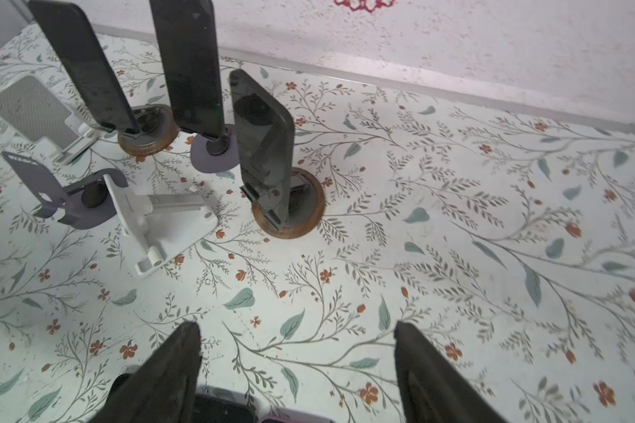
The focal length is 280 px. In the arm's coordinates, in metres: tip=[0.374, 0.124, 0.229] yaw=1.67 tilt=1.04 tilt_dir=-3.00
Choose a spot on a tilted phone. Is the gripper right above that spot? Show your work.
Tilted phone: at (80, 65)
Going straight down, the gripper lands at: (311, 361)
Gap right in the picture: about -0.252 m
Gap up in the picture: about 0.269 m
Picture right, in the arm's axes = (cos(yaw), sin(yaw)) = (cos(1.67), sin(1.67)) = (-0.099, 0.995)
Picture up, in the arm's axes = (-sin(yaw), cos(yaw)) = (-0.995, -0.099)
Move = gap right * picture right + gap up * picture up = -0.252 * (-0.099, 0.995) + 0.269 * (-0.995, -0.099) = (-0.243, -0.277) m
Target = tip + move = (0.374, 0.124) + (-0.243, -0.277) = (0.131, -0.153) m
Length of the move = sqrt((-0.243)^2 + (-0.277)^2) = 0.368 m
Lined up (within 0.02 m)? 0.368 >= 0.02, so no
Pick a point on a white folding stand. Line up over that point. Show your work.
White folding stand: at (163, 221)
Going straight down, the gripper lands at: (311, 361)
Gap right in the picture: about -0.179 m
Gap up in the picture: about 0.139 m
Picture right, in the arm's axes = (cos(yaw), sin(yaw)) = (cos(1.67), sin(1.67)) = (-0.099, 0.995)
Picture up, in the arm's axes = (-sin(yaw), cos(yaw)) = (-0.995, -0.099)
Move = gap right * picture right + gap up * picture up = -0.179 * (-0.099, 0.995) + 0.139 * (-0.995, -0.099) = (-0.121, -0.192) m
Target = tip + move = (0.374, 0.124) + (-0.121, -0.192) = (0.253, -0.068) m
Length of the move = sqrt((-0.121)^2 + (-0.192)^2) = 0.227 m
Lined up before the move (within 0.02 m)? 0.227 >= 0.02, so no
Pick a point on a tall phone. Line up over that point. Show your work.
Tall phone: at (187, 60)
Going straight down, the gripper lands at: (311, 361)
Gap right in the picture: about -0.120 m
Gap up in the picture: about 0.254 m
Picture right, in the arm's axes = (cos(yaw), sin(yaw)) = (cos(1.67), sin(1.67)) = (-0.099, 0.995)
Picture up, in the arm's axes = (-sin(yaw), cos(yaw)) = (-0.995, -0.099)
Move = gap right * picture right + gap up * picture up = -0.120 * (-0.099, 0.995) + 0.254 * (-0.995, -0.099) = (-0.241, -0.145) m
Target = tip + move = (0.374, 0.124) + (-0.241, -0.145) = (0.133, -0.021) m
Length of the move = sqrt((-0.241)^2 + (-0.145)^2) = 0.281 m
Lined up before the move (within 0.02 m)? 0.281 >= 0.02, so no
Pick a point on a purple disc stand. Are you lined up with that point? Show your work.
Purple disc stand: at (213, 162)
Going straight down, the gripper lands at: (311, 361)
Gap right in the picture: about -0.131 m
Gap up in the picture: about 0.226 m
Picture right, in the arm's axes = (cos(yaw), sin(yaw)) = (cos(1.67), sin(1.67)) = (-0.099, 0.995)
Picture up, in the arm's axes = (-sin(yaw), cos(yaw)) = (-0.995, -0.099)
Move = gap right * picture right + gap up * picture up = -0.131 * (-0.099, 0.995) + 0.226 * (-0.995, -0.099) = (-0.212, -0.153) m
Target = tip + move = (0.374, 0.124) + (-0.212, -0.153) = (0.162, -0.029) m
Length of the move = sqrt((-0.212)^2 + (-0.153)^2) = 0.261 m
Lined up (within 0.02 m)? 0.261 >= 0.02, so no
